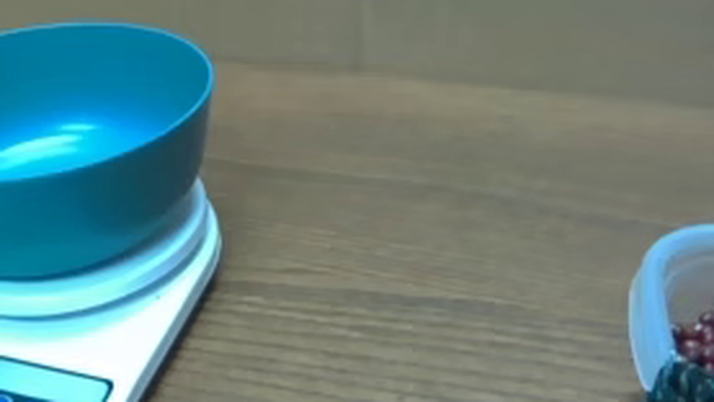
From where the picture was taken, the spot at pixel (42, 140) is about 44.3 cm away.
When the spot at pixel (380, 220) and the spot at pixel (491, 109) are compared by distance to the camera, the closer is the spot at pixel (380, 220).
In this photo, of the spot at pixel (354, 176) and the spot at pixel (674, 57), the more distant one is the spot at pixel (674, 57).
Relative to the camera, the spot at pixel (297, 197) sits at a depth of 49.2 cm.
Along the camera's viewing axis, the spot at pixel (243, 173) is 51.4 cm out.
